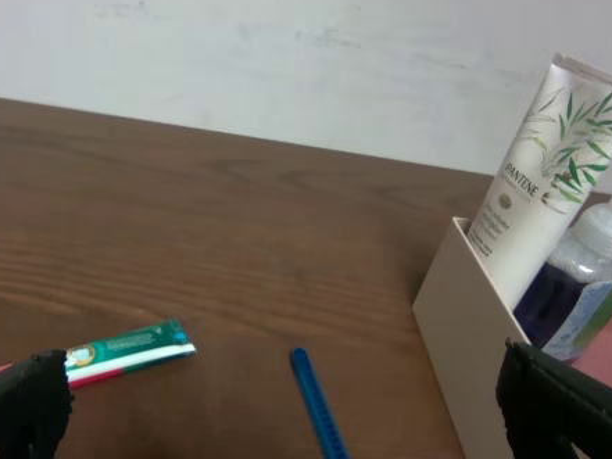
- What tool-frame translation puts the tip on the tube located at <587, 107>? Roughly is fine. Say it as you would aloud.
- right one hundred sixty-four millimetres, up eighteen millimetres, forward one hundred sixty-five millimetres
- From the tips of the fingers, how far is it to the bottle located at <591, 273>? Roughly is fine. Say it as you would aloud.
- two hundred seventy millimetres
